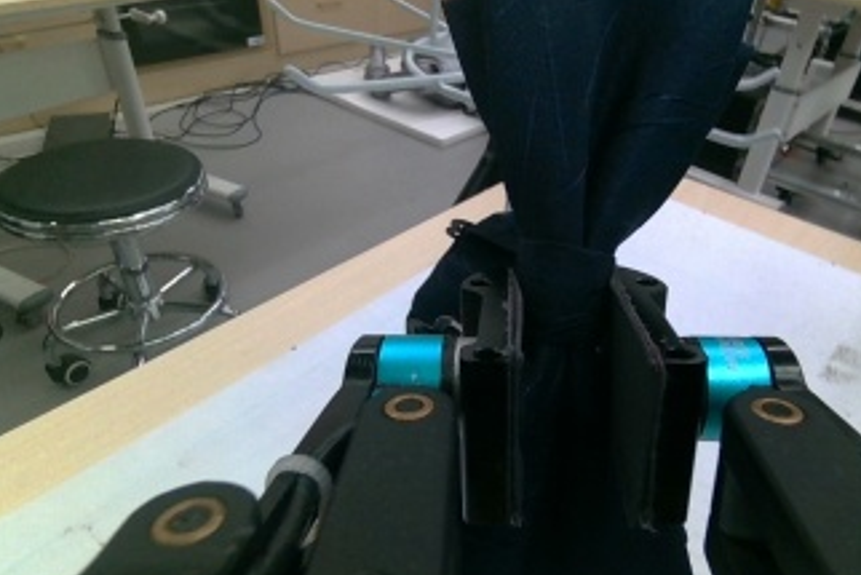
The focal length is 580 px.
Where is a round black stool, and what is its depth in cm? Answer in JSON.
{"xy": [92, 191], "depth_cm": 92.9}
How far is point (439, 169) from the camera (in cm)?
203.0
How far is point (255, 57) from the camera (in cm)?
248.1
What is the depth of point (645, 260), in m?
0.506
